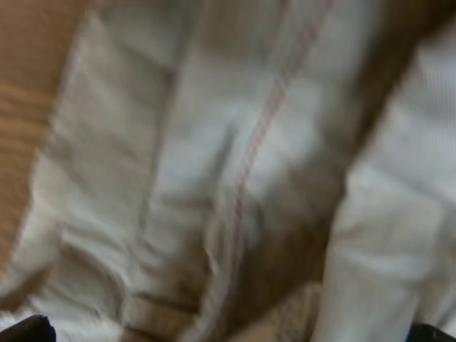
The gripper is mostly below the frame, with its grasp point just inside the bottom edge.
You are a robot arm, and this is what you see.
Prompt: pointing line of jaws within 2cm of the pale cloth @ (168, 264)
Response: No.

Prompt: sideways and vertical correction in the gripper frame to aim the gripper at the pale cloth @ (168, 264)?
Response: Left 2.7cm and down 2.2cm.

